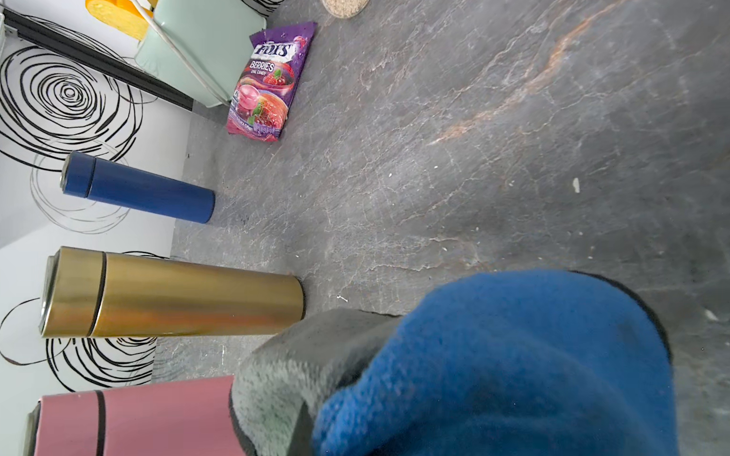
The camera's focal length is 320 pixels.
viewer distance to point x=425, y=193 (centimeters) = 28.1
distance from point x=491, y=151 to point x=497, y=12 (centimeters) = 10.9
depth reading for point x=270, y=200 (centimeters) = 44.3
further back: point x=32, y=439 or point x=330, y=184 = point x=330, y=184
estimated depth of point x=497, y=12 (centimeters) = 26.9
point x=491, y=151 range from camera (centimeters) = 25.1
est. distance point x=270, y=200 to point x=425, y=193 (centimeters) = 24.8
